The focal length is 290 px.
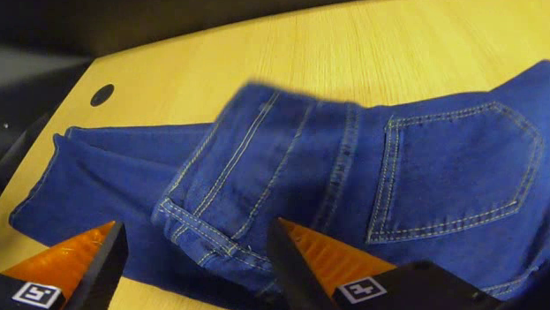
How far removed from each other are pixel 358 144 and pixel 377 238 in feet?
0.276

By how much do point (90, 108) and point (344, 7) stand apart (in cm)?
44.7

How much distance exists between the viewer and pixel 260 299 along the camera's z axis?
0.554ft

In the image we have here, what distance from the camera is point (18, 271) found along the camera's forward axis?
0.069 m

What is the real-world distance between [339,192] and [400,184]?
1.77 inches

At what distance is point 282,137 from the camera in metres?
0.231

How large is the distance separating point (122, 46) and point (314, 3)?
0.359 metres

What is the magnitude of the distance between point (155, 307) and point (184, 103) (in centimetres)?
26.3

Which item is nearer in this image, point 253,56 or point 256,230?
point 256,230

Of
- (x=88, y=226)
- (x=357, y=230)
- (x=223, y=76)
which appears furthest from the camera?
(x=223, y=76)

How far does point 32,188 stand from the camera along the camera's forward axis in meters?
0.306

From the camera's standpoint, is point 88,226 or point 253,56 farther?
point 253,56

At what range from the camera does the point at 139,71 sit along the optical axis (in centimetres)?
40.1

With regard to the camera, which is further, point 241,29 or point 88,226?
point 241,29

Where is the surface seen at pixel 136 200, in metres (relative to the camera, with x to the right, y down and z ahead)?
(-0.129, 0.054, 0.247)

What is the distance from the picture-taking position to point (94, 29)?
36.5 cm

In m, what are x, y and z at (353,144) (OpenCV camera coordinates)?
(0.063, -0.007, 0.218)

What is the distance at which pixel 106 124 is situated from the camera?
1.171 feet

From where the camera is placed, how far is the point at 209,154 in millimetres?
226

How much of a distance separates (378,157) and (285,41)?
21.7cm

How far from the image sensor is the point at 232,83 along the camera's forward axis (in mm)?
322

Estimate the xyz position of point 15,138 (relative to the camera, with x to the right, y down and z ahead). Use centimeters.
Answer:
(-72.9, -1.3, 55.7)

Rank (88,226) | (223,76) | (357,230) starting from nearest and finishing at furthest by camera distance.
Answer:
(357,230)
(88,226)
(223,76)
